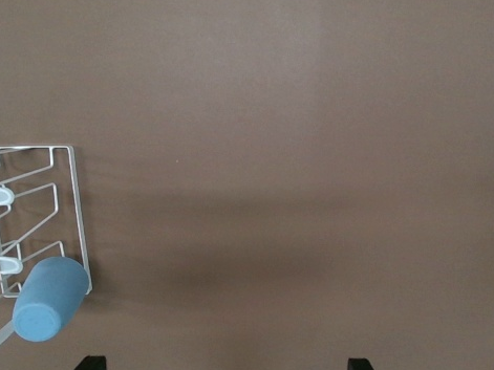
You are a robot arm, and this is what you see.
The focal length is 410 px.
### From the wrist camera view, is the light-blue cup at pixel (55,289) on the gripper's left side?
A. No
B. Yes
B

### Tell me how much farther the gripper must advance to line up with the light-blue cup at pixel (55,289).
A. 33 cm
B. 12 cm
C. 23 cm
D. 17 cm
A

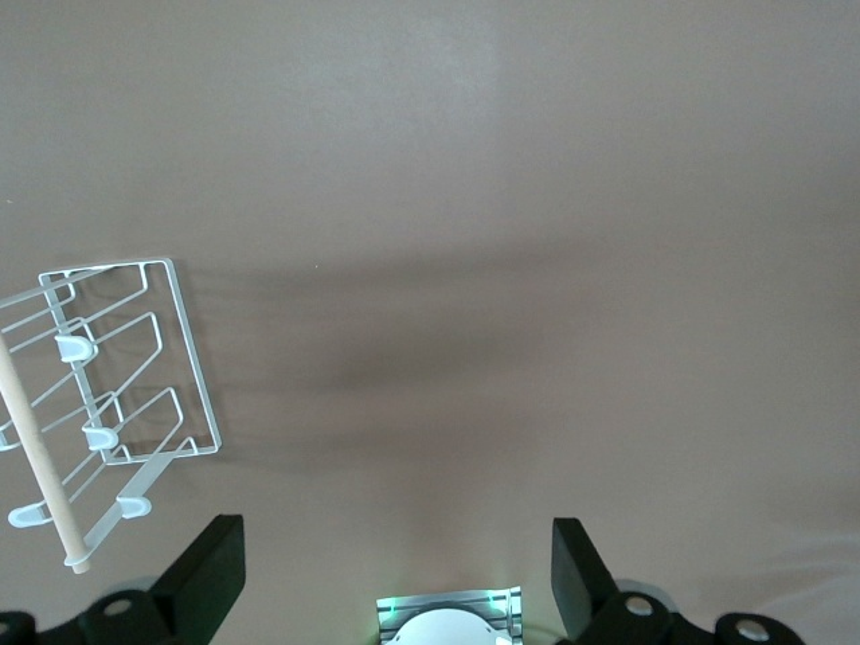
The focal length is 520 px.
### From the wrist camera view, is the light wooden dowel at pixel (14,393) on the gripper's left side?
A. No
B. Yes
B

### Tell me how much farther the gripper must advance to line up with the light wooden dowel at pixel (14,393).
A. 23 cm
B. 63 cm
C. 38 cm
A

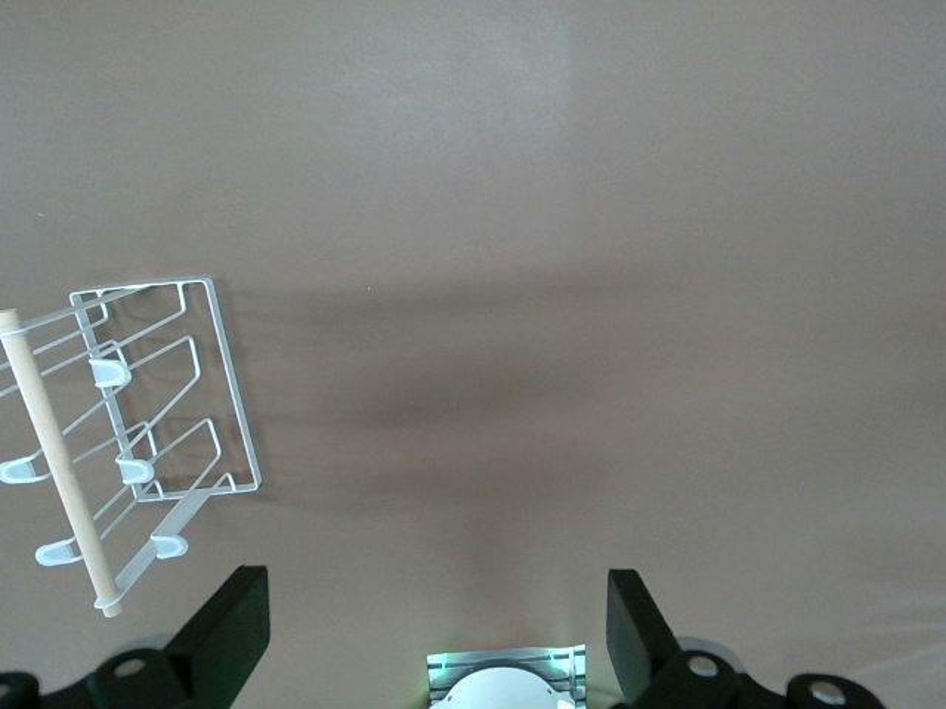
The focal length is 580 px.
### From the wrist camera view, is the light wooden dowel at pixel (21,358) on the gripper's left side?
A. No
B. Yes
B

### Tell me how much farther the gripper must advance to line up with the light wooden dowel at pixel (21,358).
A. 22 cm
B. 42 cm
A

